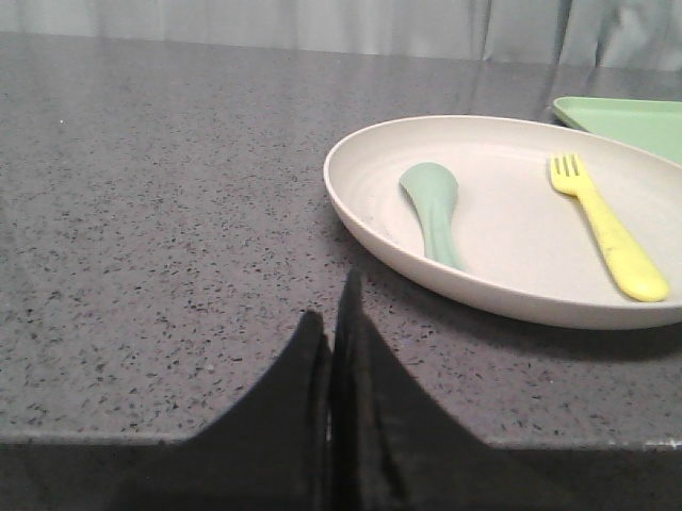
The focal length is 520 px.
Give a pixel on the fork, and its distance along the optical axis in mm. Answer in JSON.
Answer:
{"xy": [607, 229], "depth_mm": 287}

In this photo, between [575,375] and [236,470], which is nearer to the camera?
[236,470]

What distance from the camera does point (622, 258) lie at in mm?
262

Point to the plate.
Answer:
(368, 213)

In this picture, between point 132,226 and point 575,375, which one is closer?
point 575,375

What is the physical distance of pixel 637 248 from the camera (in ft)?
0.884

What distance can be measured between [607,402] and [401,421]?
0.495ft

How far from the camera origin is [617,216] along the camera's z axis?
318mm

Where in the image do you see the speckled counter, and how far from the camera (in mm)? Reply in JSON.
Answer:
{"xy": [160, 213], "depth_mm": 298}

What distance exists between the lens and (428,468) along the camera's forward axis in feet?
0.207

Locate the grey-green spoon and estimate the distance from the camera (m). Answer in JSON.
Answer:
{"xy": [435, 208], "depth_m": 0.299}

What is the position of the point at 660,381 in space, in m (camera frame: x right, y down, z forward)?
(0.122, 0.058, 0.202)

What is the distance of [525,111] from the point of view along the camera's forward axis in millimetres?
530

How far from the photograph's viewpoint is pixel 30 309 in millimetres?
219

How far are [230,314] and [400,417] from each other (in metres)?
0.158

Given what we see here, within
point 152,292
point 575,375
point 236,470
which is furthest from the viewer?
point 152,292

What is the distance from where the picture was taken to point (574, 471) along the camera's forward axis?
17.6 cm

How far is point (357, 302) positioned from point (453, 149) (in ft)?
0.934

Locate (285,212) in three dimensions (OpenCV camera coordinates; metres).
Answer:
(-0.034, -0.012, 0.309)

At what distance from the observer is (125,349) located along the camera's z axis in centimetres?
20.1

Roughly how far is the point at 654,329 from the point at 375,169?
0.182 m
